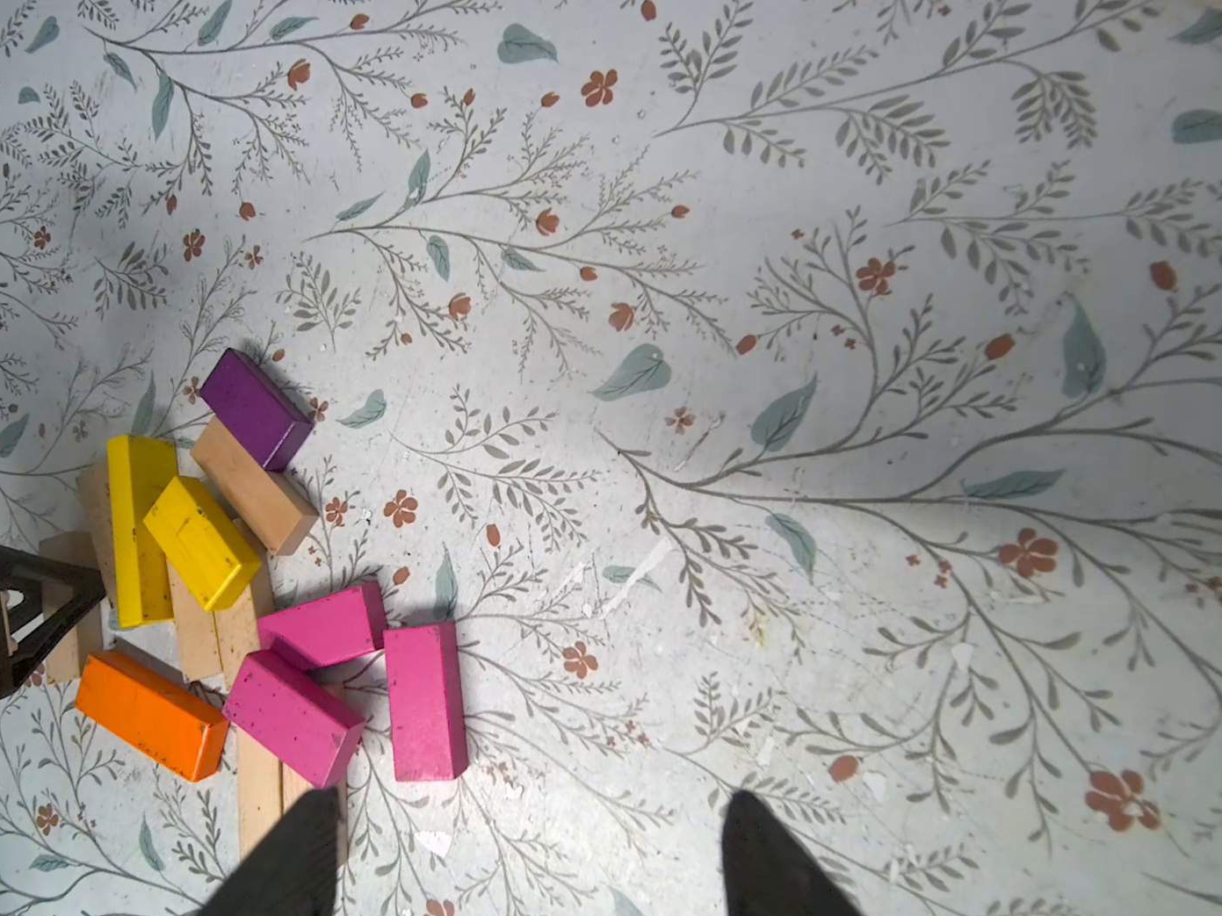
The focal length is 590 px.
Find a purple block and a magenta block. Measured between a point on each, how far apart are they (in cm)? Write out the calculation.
Purple block: at (270, 427), depth ≈ 29.1 cm
Magenta block: at (281, 709), depth ≈ 25.7 cm
Difference in the image plane ≈ 11.9 cm
Depth difference = 29.1 − 25.7 = 3.4 cm
Total distance = √(difference in the image plane² + depth difference²) = √(11.9² + 3.4²) = 12.4 cm
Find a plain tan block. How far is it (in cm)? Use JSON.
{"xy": [275, 508], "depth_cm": 28.7}
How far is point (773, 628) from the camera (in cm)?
22.6
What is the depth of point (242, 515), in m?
0.292
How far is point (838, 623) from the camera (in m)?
0.219
